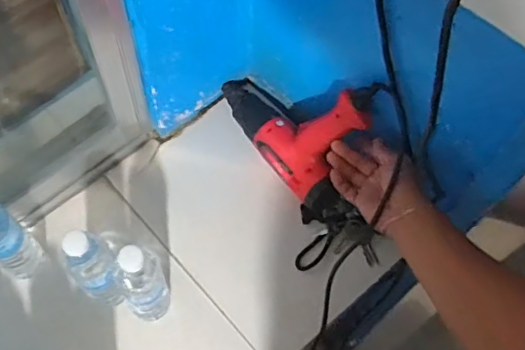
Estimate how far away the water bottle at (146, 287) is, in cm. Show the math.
Edges: (136, 244), (151, 321)
Physical size ~ 10.5 cm
Size in the image = sqrt((151 - 136)**2 + (321 - 244)**2) = 78 px
Focal length ~ 540 px
Distance = focal length * physical size / size in the image = 540 * 10.5 / 78 = 72.7 cm
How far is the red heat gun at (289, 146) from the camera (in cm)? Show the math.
Edges: (221, 90), (376, 90)
Physical size ~ 23.7 cm
Size in the image = 376 - 221 = 155 px
Distance = focal length * physical size / size in the image = 540 * 23.7 / 155 = 82.6 cm
